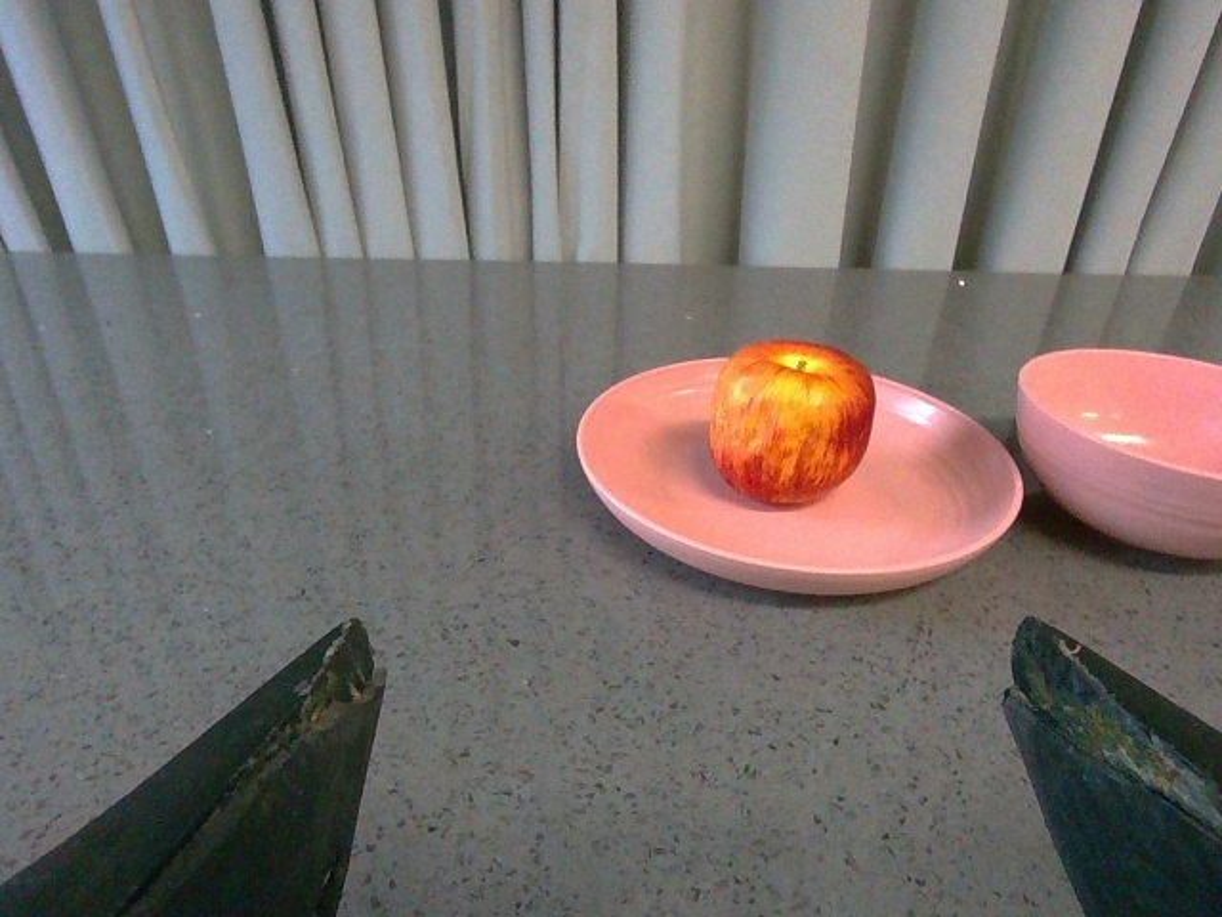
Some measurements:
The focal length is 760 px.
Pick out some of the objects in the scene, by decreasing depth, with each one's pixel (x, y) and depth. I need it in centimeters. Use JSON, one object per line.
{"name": "white curtain", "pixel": [1039, 136], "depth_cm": 66.0}
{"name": "pink bowl", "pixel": [1129, 444], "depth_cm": 37.8}
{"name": "pink plate", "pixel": [932, 490], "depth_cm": 35.3}
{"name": "red apple", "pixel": [793, 419], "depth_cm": 30.4}

